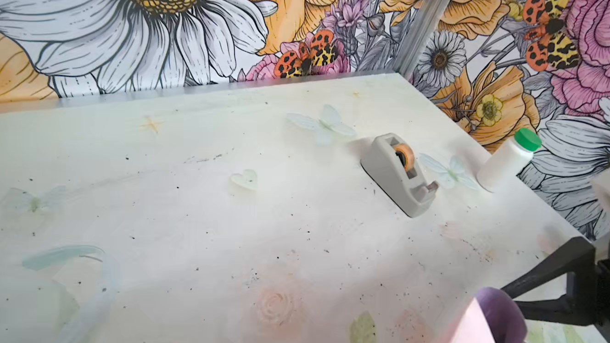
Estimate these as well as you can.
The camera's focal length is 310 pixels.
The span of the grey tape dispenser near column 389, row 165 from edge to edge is 6.0 cm.
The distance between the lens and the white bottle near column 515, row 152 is 50.7 cm.
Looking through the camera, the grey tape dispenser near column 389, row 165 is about 44.6 cm away.
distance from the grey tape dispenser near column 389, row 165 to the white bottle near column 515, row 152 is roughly 22.8 cm
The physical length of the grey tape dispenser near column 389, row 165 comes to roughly 11.9 cm.
